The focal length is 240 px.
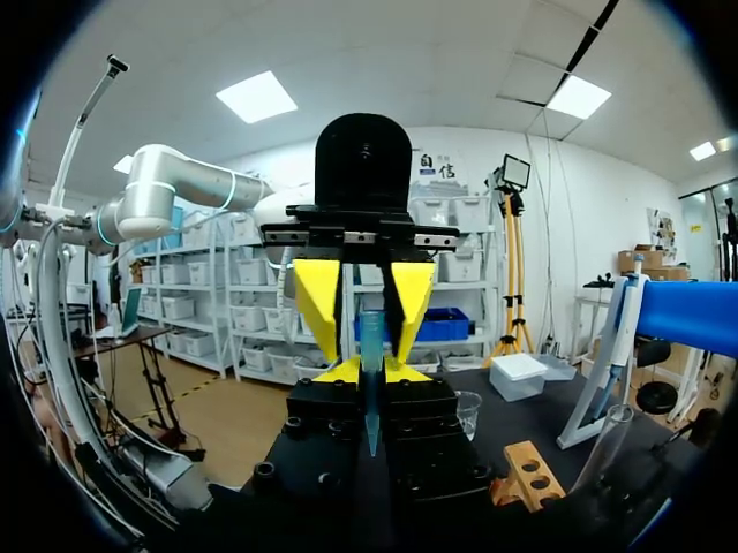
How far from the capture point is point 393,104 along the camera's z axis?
1940 mm

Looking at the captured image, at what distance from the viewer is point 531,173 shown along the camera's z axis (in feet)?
7.00

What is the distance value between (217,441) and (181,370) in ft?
4.96

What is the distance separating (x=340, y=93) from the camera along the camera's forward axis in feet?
5.79

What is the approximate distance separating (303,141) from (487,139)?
2.10m

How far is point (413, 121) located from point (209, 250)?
2599 mm

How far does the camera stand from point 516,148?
7.086 feet

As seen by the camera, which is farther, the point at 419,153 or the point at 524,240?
the point at 419,153

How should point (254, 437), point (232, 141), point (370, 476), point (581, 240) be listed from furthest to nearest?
point (232, 141) → point (581, 240) → point (254, 437) → point (370, 476)

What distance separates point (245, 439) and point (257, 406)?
46.7 cm

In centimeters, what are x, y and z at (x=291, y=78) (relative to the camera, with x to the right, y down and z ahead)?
(-68.8, -158.3, 147.3)

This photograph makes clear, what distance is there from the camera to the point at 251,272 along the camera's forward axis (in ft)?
6.64

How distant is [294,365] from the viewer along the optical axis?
1734mm

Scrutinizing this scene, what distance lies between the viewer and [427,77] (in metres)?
1.53

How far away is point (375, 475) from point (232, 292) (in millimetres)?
2617

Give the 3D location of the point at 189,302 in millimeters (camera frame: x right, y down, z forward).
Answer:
(-2309, 415, 2388)

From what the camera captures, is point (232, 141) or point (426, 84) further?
point (232, 141)

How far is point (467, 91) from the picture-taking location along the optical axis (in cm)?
164.3

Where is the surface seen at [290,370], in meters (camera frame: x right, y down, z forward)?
(-0.717, 0.863, 1.864)

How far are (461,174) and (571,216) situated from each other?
56.29 inches

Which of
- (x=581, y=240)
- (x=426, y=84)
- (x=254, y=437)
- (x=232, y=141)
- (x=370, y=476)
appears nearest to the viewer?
(x=370, y=476)

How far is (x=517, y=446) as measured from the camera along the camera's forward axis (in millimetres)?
188
